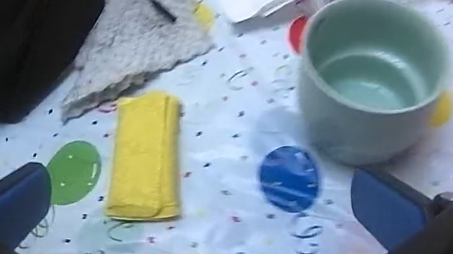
**Does the pale green mug located at [375, 61] have to shift right or left so it's in the horizontal middle of the photo?**
Left

**Does the yellow cloth located at [144, 176] measure narrower than 7.2 centimetres? (Y/N)**
Y

**in this photo, which way does the yellow cloth located at [144, 176] have to slide to end up at the pale green mug located at [375, 61]: right or left?**
Right

**With the pale green mug located at [375, 61] as the goal, is the required motion of the grey knitted cloth located at [134, 43] to the left or to the right in the image?**
Right

**Looking at the frame, which way is the grey knitted cloth located at [134, 43] from the yellow cloth located at [144, 176], up or down?**
Up

**In the image, going from the yellow cloth located at [144, 176] to the pale green mug located at [375, 61], is the direction up or down?**
Up

